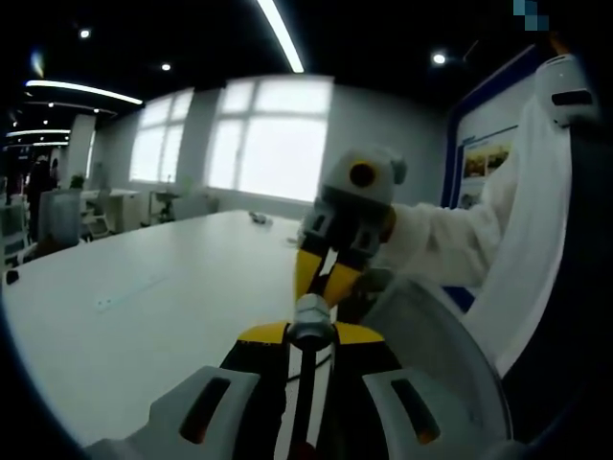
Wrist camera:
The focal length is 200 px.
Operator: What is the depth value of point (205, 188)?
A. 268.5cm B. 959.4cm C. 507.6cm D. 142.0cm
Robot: A. 268.5cm
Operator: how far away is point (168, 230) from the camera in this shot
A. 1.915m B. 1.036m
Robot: B. 1.036m
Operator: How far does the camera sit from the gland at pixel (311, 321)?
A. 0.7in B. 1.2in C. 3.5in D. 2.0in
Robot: C. 3.5in
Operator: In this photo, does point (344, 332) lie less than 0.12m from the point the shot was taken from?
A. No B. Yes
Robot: B. Yes
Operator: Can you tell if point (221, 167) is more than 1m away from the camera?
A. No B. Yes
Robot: B. Yes
